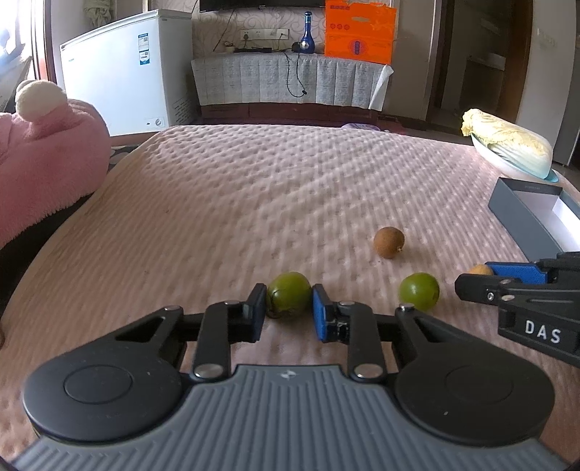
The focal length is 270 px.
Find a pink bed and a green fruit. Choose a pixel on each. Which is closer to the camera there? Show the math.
Pink bed: at (254, 188), depth ≈ 27.3 cm
Green fruit: at (288, 295), depth ≈ 14.7 cm
Comparison: 14.7 < 27.3
Answer: green fruit
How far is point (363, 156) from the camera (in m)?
0.349
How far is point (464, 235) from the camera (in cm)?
22.8
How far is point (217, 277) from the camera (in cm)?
18.4
